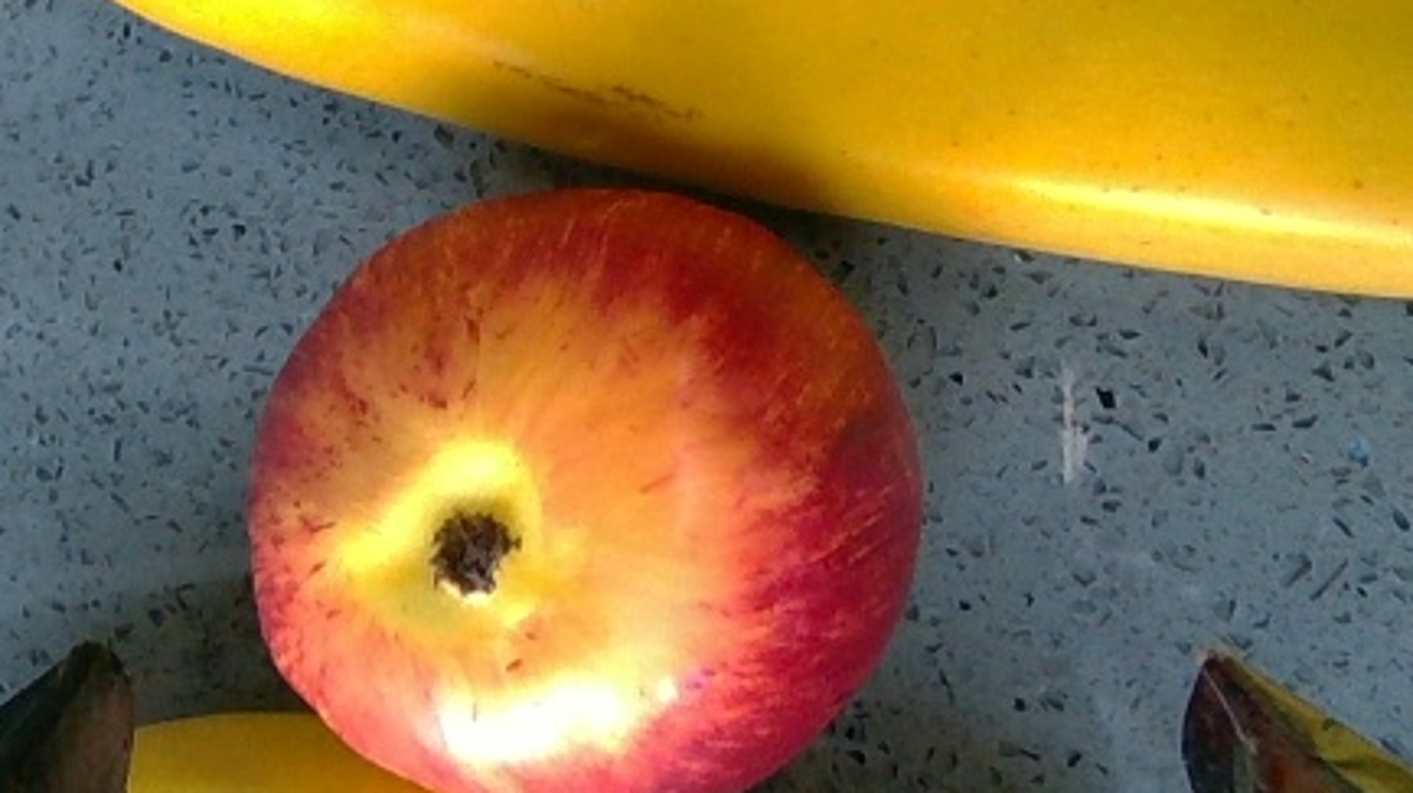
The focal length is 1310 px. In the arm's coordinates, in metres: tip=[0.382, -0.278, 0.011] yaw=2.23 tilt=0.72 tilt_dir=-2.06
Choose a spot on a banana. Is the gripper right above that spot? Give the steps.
Banana: pixel (1215, 93)
Going straight down, the gripper lands at: (682, 680)
Offset right in the image ≈ 0.049 m
Offset up in the image ≈ 0.058 m
Image right, in the arm's axes = (cos(yaw), sin(yaw)) = (cos(2.23), sin(2.23)) = (-0.612, 0.790)
Image up, in the arm's axes = (-sin(yaw), cos(yaw)) = (-0.790, -0.612)
Move = offset right × image right + offset up × image up = 0.049 × (-0.612, 0.790) + 0.058 × (-0.790, -0.612) = (-0.076, 0.003) m
New position = tip + move = (0.382, -0.278) + (-0.076, 0.003) = (0.306, -0.275) m
Distance to move = √((-0.076)² + 0.003²) = 0.076 m
Lined up (within 0.02 m)? 0.076 ≥ 0.02, so no
